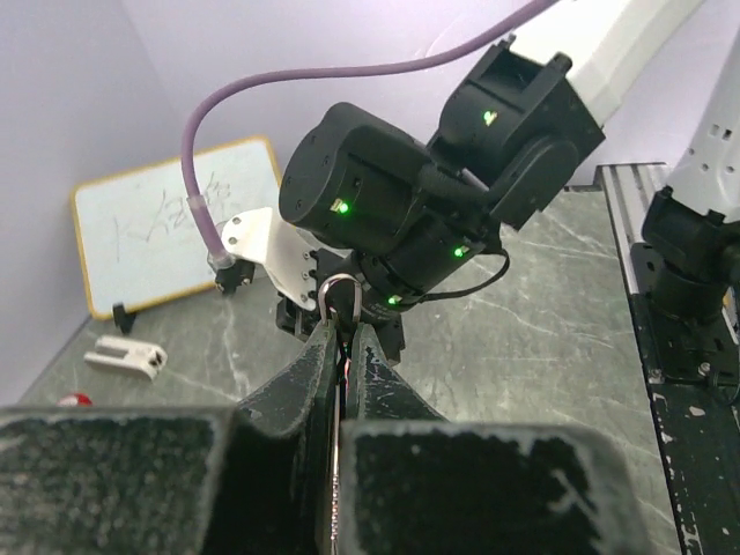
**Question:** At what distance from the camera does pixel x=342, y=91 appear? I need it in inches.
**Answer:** 27.8

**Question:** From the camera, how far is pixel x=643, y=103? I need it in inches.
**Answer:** 24.5

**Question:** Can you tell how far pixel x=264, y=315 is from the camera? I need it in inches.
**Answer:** 23.5

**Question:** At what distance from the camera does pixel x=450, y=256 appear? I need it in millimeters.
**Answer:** 275

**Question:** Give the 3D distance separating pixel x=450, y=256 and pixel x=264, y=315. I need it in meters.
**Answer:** 0.378

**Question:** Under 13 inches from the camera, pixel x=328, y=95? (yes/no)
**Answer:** No.

